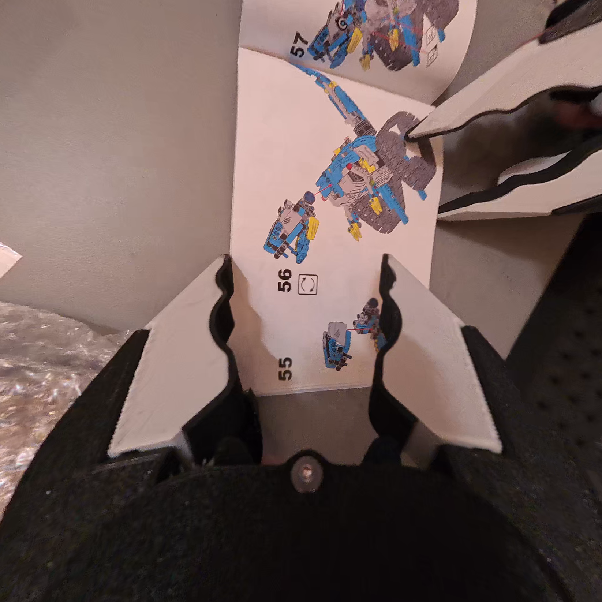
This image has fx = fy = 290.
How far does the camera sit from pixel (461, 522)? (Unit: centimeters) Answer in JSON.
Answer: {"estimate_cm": 4.7}
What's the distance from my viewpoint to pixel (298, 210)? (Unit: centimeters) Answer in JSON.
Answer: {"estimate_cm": 16.4}
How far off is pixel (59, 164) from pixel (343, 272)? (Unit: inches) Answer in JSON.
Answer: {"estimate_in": 5.7}
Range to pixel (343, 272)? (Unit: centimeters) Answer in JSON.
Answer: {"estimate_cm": 17.5}
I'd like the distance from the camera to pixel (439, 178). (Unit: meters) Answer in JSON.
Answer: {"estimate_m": 0.191}
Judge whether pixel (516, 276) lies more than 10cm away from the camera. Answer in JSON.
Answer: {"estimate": true}
